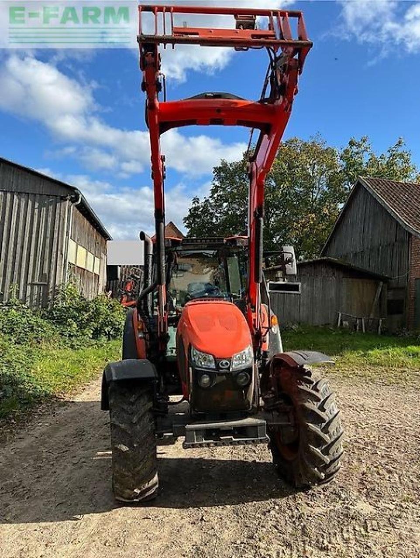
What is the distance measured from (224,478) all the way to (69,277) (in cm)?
1174

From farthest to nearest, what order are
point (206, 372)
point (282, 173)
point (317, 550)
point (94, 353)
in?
point (282, 173) → point (94, 353) → point (206, 372) → point (317, 550)

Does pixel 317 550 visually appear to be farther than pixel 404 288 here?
No

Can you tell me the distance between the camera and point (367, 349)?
41.8 feet

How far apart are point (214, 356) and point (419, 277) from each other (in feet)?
48.5

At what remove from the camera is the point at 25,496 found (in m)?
4.20

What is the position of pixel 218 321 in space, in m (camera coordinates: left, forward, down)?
(-0.07, 4.21, 0.38)

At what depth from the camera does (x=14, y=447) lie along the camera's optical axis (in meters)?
5.59

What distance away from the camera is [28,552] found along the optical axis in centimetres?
326

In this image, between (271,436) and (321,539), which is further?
(271,436)

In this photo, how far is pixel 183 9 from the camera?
3836 millimetres

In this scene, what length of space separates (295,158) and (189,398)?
28561mm

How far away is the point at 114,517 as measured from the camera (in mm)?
3727

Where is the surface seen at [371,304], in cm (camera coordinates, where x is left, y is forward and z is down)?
(-617, 1812, 98)

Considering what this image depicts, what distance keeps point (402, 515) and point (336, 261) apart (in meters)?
14.5

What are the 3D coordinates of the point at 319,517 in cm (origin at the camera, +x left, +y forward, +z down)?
(-84, 362, 182)

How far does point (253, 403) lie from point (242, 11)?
326 centimetres

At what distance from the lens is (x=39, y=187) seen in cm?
1462

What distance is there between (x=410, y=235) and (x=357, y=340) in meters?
5.31

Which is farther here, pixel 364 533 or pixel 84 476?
pixel 84 476

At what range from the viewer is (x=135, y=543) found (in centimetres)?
332

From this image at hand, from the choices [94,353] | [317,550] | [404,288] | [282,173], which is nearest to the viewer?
[317,550]

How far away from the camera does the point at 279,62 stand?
400 centimetres
